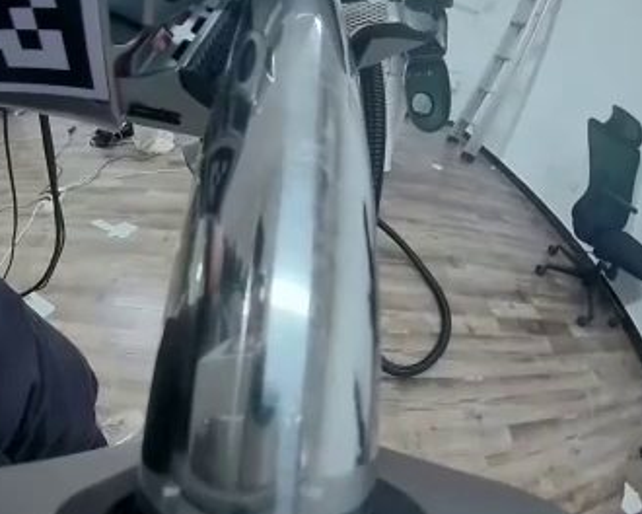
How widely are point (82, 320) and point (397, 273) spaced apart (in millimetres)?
1366

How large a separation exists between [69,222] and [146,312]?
0.83 meters

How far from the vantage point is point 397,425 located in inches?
34.30

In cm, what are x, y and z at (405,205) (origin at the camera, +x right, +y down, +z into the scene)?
(53.9, -32.6, 190.0)

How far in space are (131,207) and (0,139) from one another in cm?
257.0

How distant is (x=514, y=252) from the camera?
1809mm

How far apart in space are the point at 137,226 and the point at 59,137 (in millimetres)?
1879

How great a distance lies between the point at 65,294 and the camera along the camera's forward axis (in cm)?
90.9

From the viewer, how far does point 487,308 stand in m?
1.36

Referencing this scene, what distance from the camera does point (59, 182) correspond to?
1468 millimetres

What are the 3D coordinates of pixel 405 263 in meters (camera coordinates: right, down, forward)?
(0.417, 0.030, 1.473)

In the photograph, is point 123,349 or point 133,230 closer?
point 123,349

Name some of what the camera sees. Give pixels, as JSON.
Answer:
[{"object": "wand", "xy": [281, 246]}]

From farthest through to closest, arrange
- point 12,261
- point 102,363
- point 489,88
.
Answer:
point 489,88 > point 12,261 > point 102,363

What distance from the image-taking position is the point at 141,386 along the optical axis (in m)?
0.76

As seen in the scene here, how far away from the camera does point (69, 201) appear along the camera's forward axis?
4.384ft

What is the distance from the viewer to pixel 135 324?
0.91 m

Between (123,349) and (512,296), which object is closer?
(123,349)
